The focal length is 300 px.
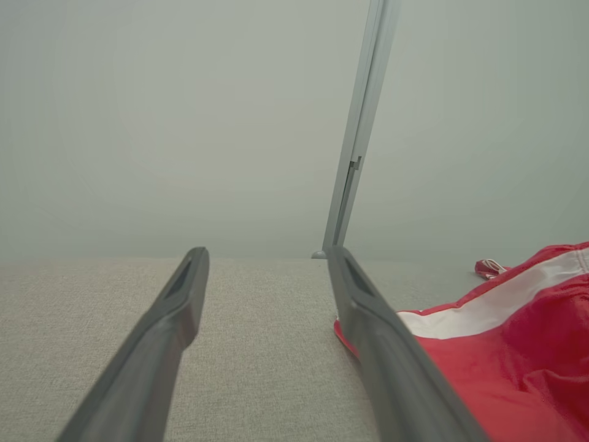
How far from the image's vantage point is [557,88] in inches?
32.20

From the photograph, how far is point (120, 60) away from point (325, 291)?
56.8cm

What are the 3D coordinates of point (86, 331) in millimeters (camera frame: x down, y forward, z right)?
(108, 269, -202)

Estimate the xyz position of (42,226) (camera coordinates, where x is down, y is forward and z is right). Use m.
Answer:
(0.010, 0.610, -0.554)

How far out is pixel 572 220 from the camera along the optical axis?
100.8 cm

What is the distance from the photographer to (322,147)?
2.365 feet

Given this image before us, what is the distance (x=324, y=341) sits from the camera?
30.3 centimetres

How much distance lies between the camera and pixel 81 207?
2.033 feet

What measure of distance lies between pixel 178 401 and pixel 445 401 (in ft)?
0.746

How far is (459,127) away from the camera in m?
0.796

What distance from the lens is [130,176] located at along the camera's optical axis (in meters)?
0.627

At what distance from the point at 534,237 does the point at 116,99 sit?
4.074ft

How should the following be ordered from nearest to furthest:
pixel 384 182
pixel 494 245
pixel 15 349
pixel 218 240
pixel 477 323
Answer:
pixel 15 349 < pixel 477 323 < pixel 218 240 < pixel 384 182 < pixel 494 245

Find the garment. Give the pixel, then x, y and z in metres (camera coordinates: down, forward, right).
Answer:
(526, 362), at (0.129, 0.272, 0.211)

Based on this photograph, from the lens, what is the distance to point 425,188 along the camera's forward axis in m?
0.839

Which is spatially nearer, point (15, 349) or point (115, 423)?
point (115, 423)

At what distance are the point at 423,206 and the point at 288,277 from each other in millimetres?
578

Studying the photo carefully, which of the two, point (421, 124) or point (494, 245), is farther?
point (494, 245)
